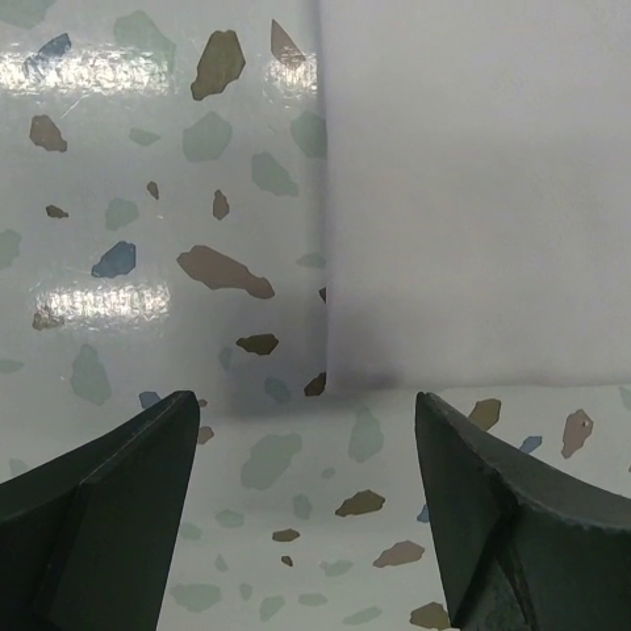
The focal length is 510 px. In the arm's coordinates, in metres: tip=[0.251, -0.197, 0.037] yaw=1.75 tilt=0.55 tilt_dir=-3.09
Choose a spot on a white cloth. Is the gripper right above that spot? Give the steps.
White cloth: at (537, 207)
Where the gripper would land: (301, 367)
Gap right in the image ≈ 0.077 m
Gap up in the image ≈ 0.054 m
Image right, in the arm's axes = (cos(yaw), sin(yaw)) = (cos(1.75), sin(1.75)) = (-0.178, 0.984)
Image up, in the arm's axes = (-sin(yaw), cos(yaw)) = (-0.984, -0.178)
Move = gap right · image right + gap up · image up = 0.077 · (-0.178, 0.984) + 0.054 · (-0.984, -0.178) = (-0.067, 0.066) m
New position = tip + move = (0.251, -0.197) + (-0.067, 0.066) = (0.184, -0.131) m
Length of the move = √((-0.067)² + 0.066²) = 0.094 m
Lined up (within 0.02 m)? 0.094 ≥ 0.02, so no
